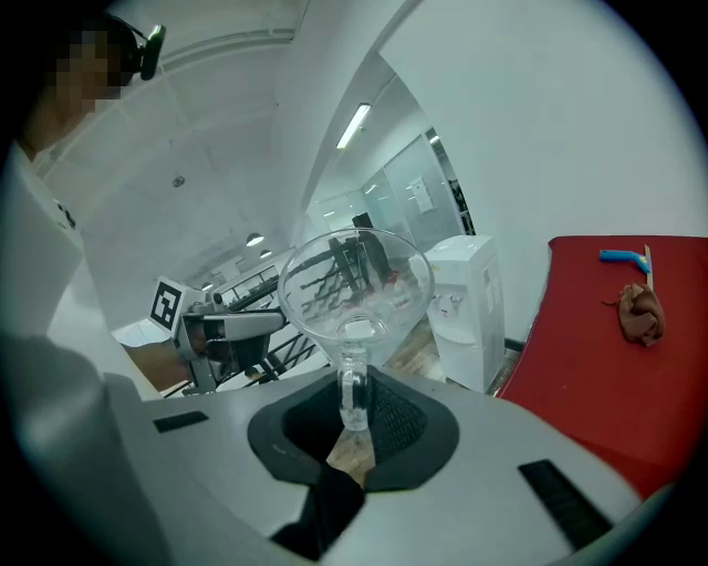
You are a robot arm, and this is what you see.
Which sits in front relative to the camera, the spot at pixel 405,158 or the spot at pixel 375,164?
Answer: That would be the spot at pixel 405,158.
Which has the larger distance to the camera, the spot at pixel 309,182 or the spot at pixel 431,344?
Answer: The spot at pixel 309,182, I'd say.
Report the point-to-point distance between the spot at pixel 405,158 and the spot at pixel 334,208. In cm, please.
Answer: Looks like 205 cm.
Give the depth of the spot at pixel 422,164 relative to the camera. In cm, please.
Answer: That's 260 cm.
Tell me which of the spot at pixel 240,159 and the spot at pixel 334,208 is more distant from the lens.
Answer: the spot at pixel 334,208
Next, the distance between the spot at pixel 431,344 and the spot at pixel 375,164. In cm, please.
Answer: Straight line: 387 cm.
